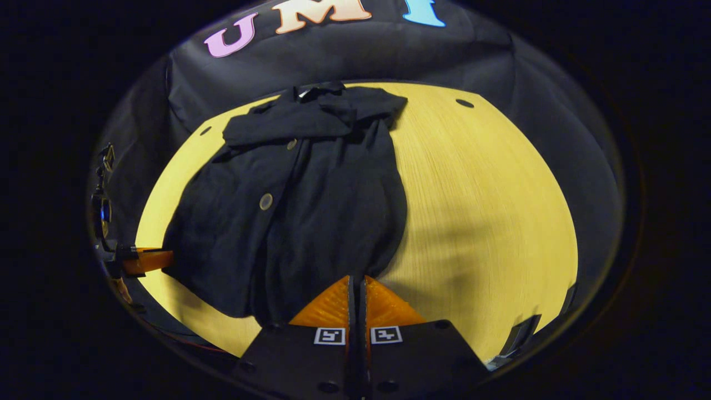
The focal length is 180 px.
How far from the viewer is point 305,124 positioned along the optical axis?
10.69 inches

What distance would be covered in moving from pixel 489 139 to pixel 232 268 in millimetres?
506

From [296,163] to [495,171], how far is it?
315mm

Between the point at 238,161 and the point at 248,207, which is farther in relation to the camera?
the point at 238,161

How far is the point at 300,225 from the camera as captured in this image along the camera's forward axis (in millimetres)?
202

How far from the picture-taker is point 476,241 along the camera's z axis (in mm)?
174

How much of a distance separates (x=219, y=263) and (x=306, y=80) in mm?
814

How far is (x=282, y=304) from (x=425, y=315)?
0.14m

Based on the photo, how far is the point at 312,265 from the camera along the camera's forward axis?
0.585 feet

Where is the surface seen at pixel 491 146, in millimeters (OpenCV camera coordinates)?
(274, -155, 254)

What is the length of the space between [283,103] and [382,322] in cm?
58.3

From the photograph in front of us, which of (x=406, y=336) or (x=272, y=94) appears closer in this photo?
(x=406, y=336)

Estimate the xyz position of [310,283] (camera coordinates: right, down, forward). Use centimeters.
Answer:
(-4.1, 7.5, 17.1)

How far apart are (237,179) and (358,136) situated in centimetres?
21.5

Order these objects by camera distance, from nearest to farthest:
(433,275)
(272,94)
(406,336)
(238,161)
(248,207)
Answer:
(406,336)
(433,275)
(248,207)
(238,161)
(272,94)

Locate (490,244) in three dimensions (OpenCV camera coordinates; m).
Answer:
(0.164, 0.036, 0.169)

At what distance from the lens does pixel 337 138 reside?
26.4 centimetres

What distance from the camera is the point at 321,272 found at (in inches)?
6.93

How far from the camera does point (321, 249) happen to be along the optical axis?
0.19 meters

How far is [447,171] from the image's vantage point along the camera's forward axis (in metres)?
0.23

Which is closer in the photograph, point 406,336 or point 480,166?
point 406,336

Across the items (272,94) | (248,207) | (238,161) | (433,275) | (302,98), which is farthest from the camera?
(272,94)

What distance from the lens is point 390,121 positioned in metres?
0.28
